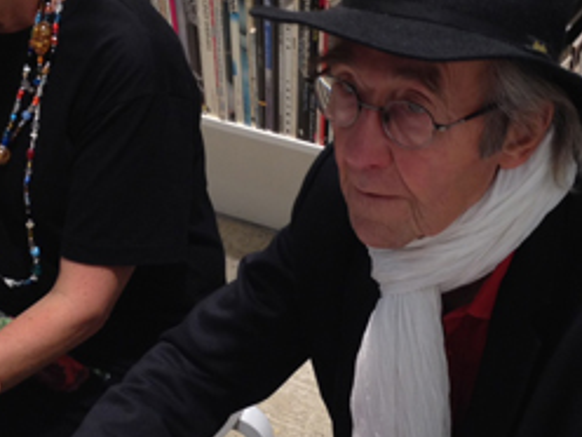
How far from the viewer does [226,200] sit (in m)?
3.08

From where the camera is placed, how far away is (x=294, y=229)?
126 centimetres

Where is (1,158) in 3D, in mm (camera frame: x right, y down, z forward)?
(-410, -83, 1550)

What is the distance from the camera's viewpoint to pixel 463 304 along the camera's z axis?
1162mm

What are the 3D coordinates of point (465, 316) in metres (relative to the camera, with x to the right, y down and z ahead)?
(0.19, 0.11, 1.16)

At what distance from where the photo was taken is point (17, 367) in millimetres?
1504

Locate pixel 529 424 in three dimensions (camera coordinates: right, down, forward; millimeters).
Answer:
(239, 206, 1065)

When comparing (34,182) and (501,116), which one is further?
(34,182)

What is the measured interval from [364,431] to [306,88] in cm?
137

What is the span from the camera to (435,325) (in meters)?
1.13

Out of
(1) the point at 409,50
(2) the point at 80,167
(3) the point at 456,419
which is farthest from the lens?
(2) the point at 80,167

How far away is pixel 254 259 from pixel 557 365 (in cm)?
42

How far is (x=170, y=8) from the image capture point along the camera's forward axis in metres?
2.54

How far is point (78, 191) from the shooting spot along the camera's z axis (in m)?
1.47

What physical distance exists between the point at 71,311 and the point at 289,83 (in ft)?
3.68

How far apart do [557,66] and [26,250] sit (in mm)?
951

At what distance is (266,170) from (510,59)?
203 cm

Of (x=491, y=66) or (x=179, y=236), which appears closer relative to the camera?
(x=491, y=66)

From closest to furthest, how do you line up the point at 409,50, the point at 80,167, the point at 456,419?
the point at 409,50
the point at 456,419
the point at 80,167

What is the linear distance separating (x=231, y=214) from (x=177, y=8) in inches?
29.4

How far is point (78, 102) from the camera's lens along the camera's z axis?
1.48m

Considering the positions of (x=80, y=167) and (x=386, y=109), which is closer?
(x=386, y=109)

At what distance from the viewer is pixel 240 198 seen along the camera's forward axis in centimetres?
305
